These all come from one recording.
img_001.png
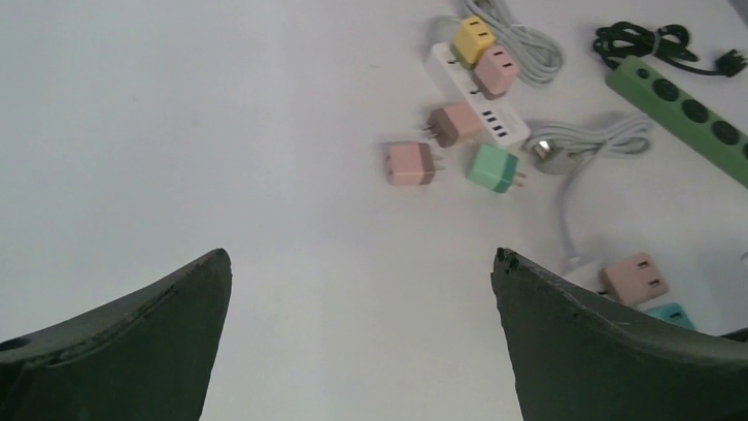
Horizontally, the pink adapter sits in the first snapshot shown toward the right.
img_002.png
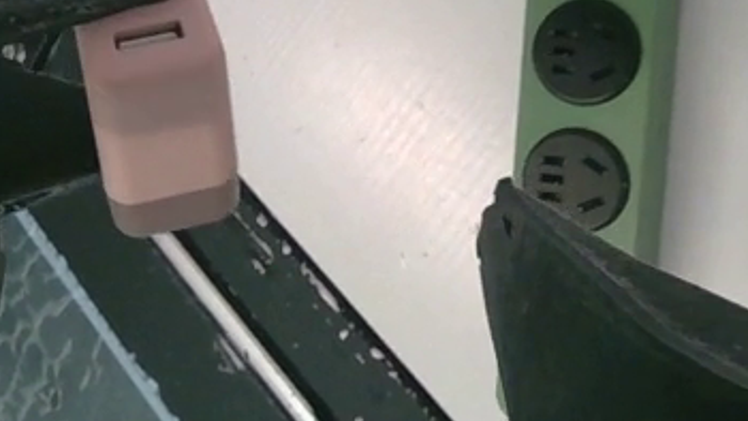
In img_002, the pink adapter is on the left.
